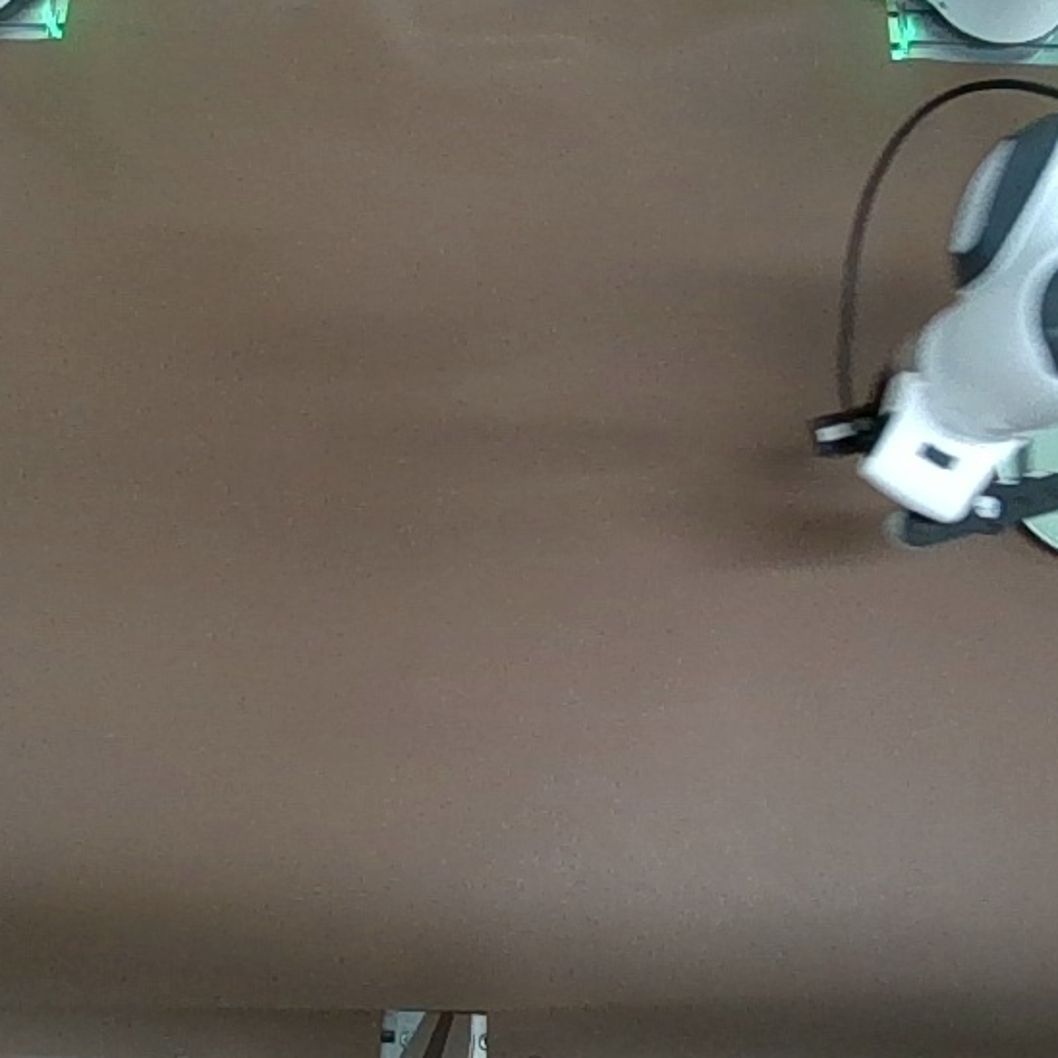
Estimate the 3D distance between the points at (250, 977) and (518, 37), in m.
0.891
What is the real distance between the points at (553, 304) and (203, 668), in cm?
45.2
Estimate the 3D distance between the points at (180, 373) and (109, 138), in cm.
26.2
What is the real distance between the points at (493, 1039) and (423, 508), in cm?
42.7
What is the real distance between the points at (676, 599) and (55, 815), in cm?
54.0
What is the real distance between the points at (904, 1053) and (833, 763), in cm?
21.8
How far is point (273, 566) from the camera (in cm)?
107.9
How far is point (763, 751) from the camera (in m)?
1.030
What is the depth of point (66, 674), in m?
1.050
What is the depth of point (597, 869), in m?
1.002
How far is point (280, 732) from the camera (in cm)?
103.6
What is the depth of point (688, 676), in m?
1.050
